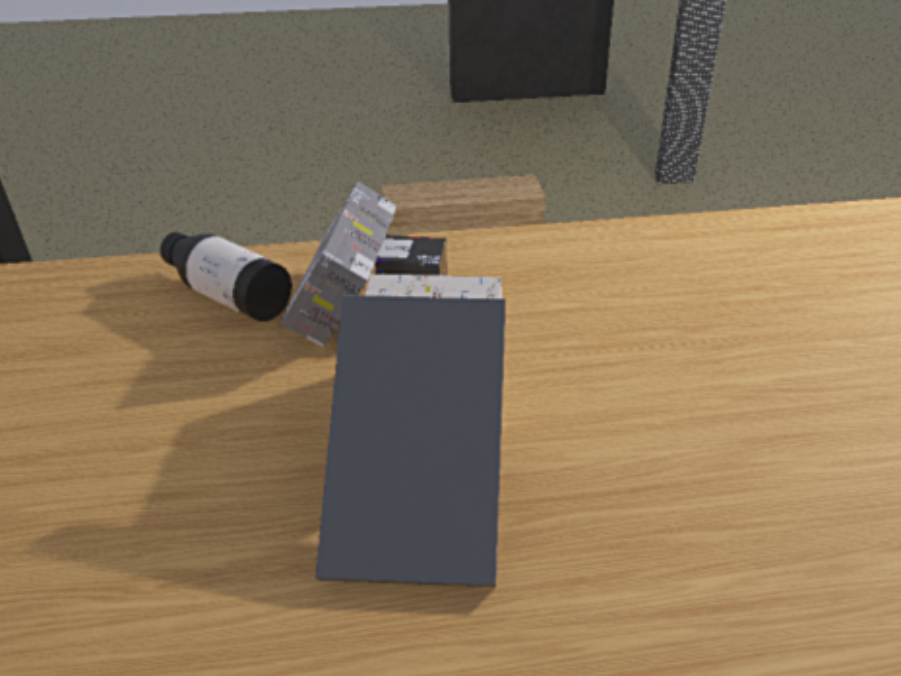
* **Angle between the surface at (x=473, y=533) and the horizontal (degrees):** 33°
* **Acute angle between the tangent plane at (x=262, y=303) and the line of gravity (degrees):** 0°
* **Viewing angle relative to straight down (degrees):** 55°
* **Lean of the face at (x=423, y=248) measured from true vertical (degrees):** 90°
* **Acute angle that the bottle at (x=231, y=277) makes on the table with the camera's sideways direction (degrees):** 39°
